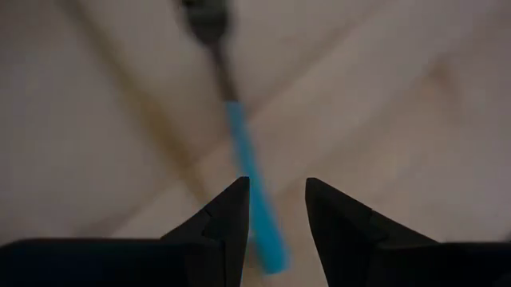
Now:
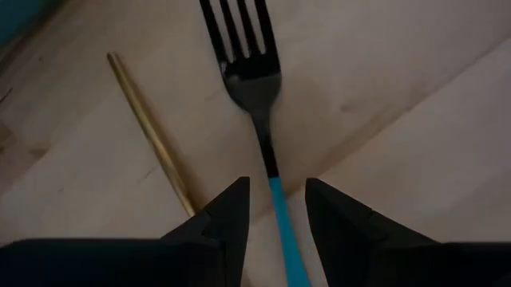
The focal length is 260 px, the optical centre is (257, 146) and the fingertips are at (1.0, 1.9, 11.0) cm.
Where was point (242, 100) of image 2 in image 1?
[199, 32]
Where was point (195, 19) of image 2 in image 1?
out of view
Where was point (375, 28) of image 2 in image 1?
out of view
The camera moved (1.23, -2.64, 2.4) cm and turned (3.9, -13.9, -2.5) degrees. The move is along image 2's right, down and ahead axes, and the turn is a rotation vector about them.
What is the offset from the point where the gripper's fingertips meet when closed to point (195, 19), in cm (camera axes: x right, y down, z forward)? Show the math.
In image 1: out of view, so can't triangulate
Estimated depth ≈ 11.3 cm
Right of the camera = (x − centre x) × depth ÷ focal length = (195 − 257) × 11.3 ÷ 260 = -2.7 cm
Down from the camera = (y − centre y) × depth ÷ focal length = (19 − 146) × 11.3 ÷ 260 = -5.5 cm
From the fingertips = (right, down, depth) − fingertips = (-2.7, -5.5, 11.3) − (1.0, 1.9, 11.0) = (-3.7, -7.4, 0.3) cm
Between the fingers? no
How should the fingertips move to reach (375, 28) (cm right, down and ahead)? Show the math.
In image 1: out of view, so can't triangulate
Estimated depth ≈ 10.9 cm
Right of the camera = (x − centre x) × depth ÷ focal length = (375 − 257) × 10.9 ÷ 260 = 4.9 cm
Down from the camera = (y − centre y) × depth ÷ focal length = (28 − 146) × 10.9 ÷ 260 = -4.9 cm
From the fingertips = (right, down, depth) − fingertips = (4.9, -4.9, 10.9) − (1.0, 1.9, 11.0) = (3.9, -6.8, -0.1) cm
Between the fingers? no
